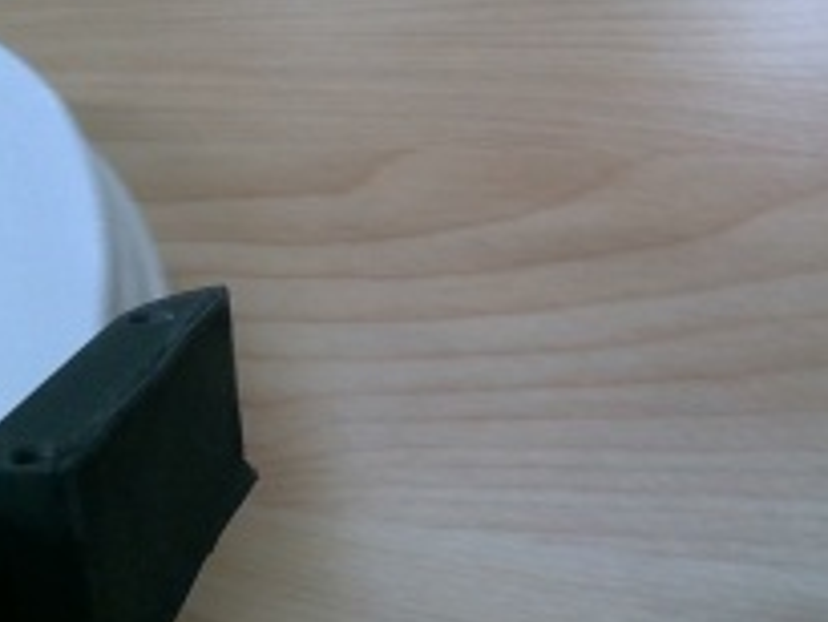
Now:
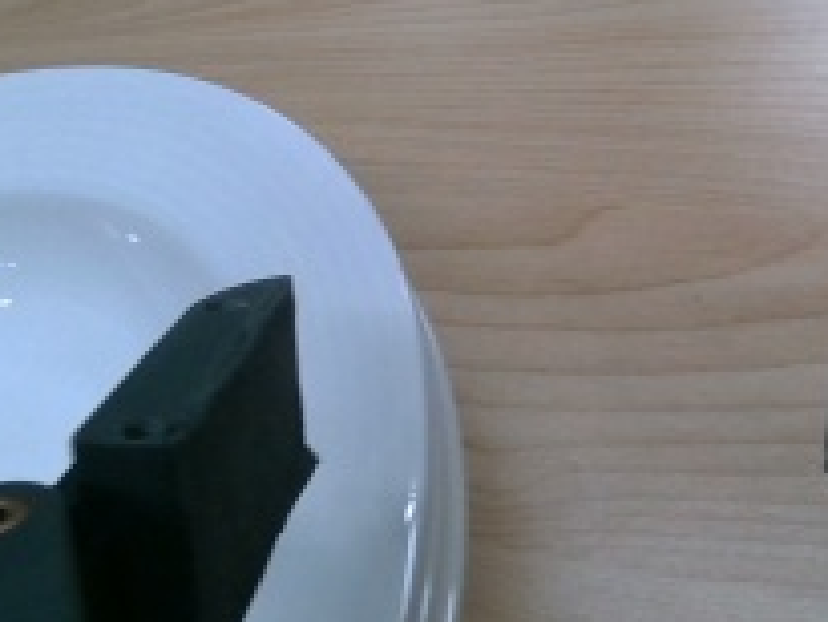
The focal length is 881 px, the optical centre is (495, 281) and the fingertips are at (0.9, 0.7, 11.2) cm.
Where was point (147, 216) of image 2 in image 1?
out of view
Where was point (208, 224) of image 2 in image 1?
out of view
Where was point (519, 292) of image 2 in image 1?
[301, 241]
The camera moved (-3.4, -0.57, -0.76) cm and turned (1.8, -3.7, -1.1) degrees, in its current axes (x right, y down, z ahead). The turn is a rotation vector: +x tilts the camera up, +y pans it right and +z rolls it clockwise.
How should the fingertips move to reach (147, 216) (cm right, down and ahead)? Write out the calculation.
Match in image 1: out of view, so can't triangulate
Depth by eye ≈ 16.9 cm
Right of the camera = (x − centre x) × depth / focal length = (147 − 495) × 16.9 / 881 = -6.7 cm
Down from the camera = (y − centre y) × depth / focal length = (216 − 281) × 16.9 / 881 = -1.2 cm
Offset = (right, down, depth) − fingertips = (-6.7, -1.2, 16.9) − (0.9, 0.7, 11.2) = (-7.6, -1.9, 5.7) cm
Would the fingertips close on that exact spot? no
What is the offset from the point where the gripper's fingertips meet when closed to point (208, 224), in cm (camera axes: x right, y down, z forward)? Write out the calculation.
Match in image 1: out of view, so can't triangulate
Depth by eye ≈ 16.2 cm
Right of the camera = (x − centre x) × depth / focal length = (208 − 495) × 16.2 / 881 = -5.3 cm
Down from the camera = (y − centre y) × depth / focal length = (224 − 281) × 16.2 / 881 = -1.0 cm
Offset = (right, down, depth) − fingertips = (-5.3, -1.0, 16.2) − (0.9, 0.7, 11.2) = (-6.2, -1.7, 5.0) cm
Would the fingertips close on that exact spot? no
